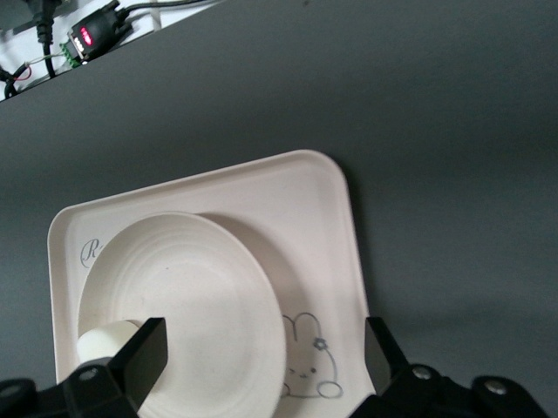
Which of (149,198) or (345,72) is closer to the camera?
(345,72)

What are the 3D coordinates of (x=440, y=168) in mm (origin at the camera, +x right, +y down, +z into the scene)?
(113, -30, 238)

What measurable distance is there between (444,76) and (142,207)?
0.907 ft

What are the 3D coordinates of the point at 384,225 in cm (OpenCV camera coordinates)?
(7.6, 1.1, 24.8)

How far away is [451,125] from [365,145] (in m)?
0.06

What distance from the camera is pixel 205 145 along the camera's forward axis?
11.88 inches

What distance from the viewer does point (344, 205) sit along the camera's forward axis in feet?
0.83

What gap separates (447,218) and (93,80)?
1.193 feet

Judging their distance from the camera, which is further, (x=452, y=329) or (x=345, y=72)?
(x=345, y=72)

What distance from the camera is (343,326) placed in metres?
0.25

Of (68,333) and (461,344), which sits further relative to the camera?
(68,333)

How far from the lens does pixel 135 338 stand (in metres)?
0.13

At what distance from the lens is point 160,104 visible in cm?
32.1

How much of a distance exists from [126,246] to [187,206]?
0.08 meters

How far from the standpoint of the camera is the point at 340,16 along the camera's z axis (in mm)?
268

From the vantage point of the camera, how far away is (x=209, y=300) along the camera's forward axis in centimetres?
28.9

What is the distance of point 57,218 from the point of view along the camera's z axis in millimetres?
342

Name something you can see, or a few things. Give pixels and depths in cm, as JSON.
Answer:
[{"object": "plate", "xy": [193, 288], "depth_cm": 29.5}, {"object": "tray", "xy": [305, 210], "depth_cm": 26.5}, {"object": "bun", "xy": [103, 338], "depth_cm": 30.2}]
